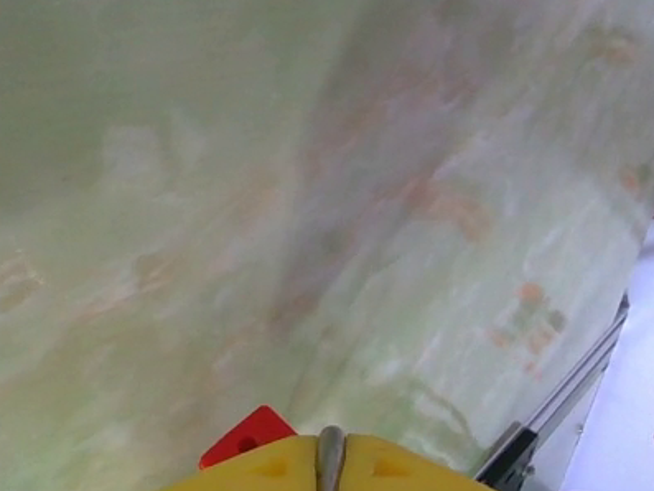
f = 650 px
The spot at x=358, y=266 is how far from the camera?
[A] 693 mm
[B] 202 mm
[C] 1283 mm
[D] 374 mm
[B]
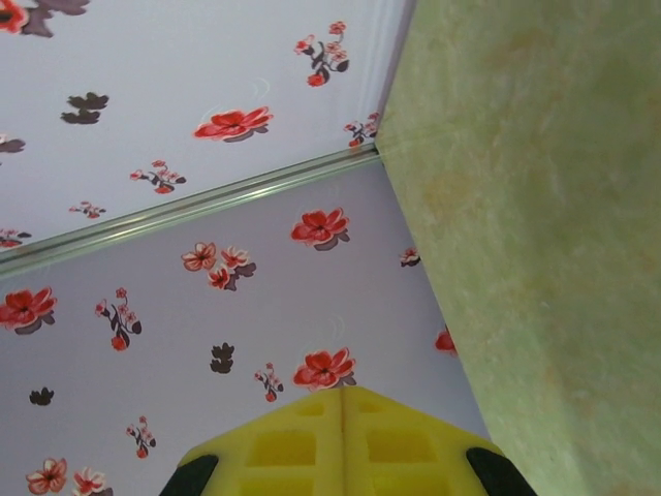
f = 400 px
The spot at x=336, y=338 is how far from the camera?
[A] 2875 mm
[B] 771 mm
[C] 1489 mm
[B]
